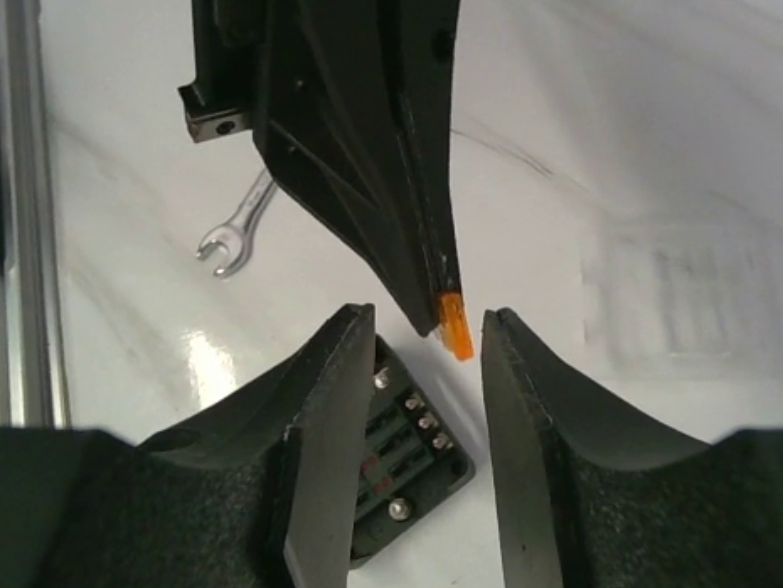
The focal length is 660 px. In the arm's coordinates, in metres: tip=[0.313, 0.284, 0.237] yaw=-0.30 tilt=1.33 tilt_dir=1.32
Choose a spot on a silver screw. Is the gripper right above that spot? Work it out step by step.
Silver screw: pixel (398, 506)
Spot straight below the gripper: (498, 455)
Offset right in the image ≈ -0.047 m
Offset up in the image ≈ -0.026 m
Image right, in the arm's axes = (cos(yaw), sin(yaw)) = (cos(-0.30), sin(-0.30)) = (0.955, -0.296)
Image up, in the arm's axes = (-sin(yaw), cos(yaw)) = (0.296, 0.955)
Move = offset right × image right + offset up × image up = -0.047 × (0.955, -0.296) + (-0.026) × (0.296, 0.955) = (-0.053, -0.011) m
Goal = tip + move = (0.313, 0.284) + (-0.053, -0.011) = (0.260, 0.273) m
Distance to move = √((-0.053)² + (-0.011)²) = 0.054 m
Lined up (within 0.02 m)? 0.054 ≥ 0.02, so no
